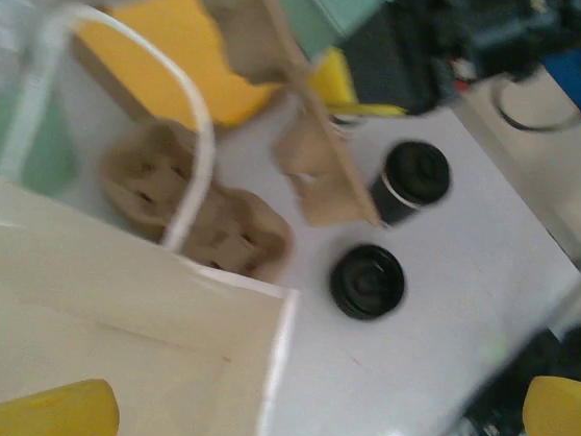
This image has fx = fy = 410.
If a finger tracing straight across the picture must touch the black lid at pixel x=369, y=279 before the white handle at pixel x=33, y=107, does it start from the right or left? Right.
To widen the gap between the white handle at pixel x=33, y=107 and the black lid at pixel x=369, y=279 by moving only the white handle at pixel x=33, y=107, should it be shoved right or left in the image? Left.
